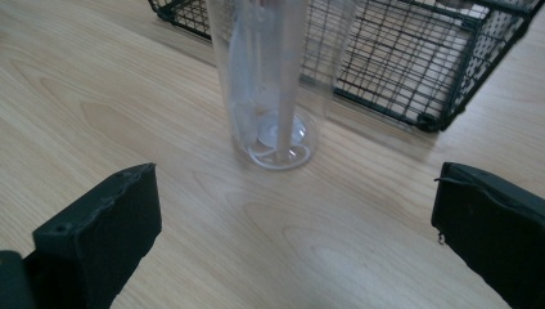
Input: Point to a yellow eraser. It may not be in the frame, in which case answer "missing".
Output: missing
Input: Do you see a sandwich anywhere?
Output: No.
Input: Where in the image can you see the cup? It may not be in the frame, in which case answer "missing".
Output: (276, 77)
